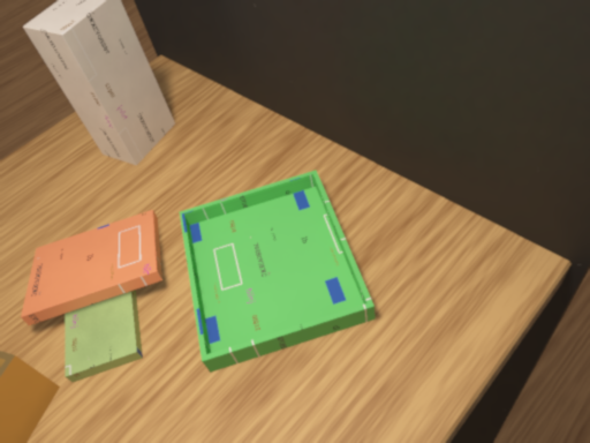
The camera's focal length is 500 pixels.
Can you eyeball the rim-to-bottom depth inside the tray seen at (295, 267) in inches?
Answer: 0.6
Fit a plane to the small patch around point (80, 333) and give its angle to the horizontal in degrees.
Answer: 0
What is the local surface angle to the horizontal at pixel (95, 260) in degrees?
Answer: 11
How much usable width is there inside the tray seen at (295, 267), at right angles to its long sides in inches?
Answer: 4.4
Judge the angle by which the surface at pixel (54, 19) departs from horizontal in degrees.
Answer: 0
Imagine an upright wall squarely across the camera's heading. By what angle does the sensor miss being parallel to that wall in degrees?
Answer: 50
